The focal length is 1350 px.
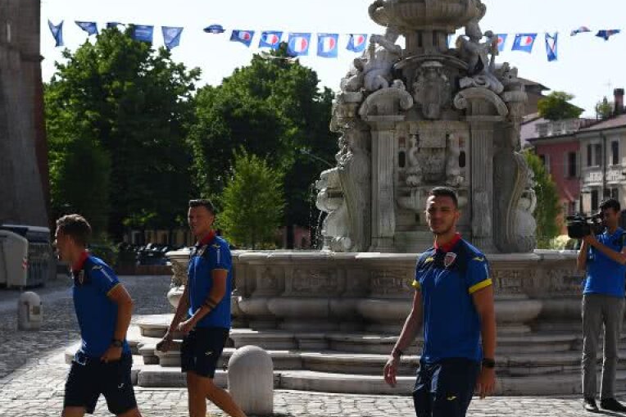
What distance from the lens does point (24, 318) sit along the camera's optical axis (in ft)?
74.8

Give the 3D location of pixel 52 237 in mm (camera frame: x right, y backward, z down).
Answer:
(-10565, -54354, 1160)

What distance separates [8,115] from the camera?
52452 mm

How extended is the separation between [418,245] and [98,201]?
41237mm

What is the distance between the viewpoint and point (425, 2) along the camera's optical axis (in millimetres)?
17697

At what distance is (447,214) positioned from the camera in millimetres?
6870

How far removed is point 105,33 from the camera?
6372cm

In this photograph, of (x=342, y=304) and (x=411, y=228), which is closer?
(x=342, y=304)

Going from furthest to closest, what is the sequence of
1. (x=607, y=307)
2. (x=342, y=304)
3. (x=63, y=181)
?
(x=63, y=181)
(x=342, y=304)
(x=607, y=307)

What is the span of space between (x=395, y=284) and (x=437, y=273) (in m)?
7.44

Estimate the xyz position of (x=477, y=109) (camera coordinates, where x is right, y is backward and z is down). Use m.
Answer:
(2.06, -17.13, -1.25)

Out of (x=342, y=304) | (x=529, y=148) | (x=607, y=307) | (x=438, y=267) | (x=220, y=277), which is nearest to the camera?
(x=438, y=267)

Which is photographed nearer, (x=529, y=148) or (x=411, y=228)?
(x=411, y=228)

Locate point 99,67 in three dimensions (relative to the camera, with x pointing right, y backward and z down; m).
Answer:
(-9.91, -62.42, -6.55)

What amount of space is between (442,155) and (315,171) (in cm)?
5461

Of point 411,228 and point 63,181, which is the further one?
point 63,181

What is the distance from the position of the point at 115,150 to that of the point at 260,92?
17446 mm

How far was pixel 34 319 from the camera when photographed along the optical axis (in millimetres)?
22916

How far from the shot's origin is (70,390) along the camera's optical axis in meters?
7.85

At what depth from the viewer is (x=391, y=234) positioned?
17276 mm

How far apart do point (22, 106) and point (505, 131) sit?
4076cm

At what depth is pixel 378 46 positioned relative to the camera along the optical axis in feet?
58.0

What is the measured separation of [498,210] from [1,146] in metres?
37.2
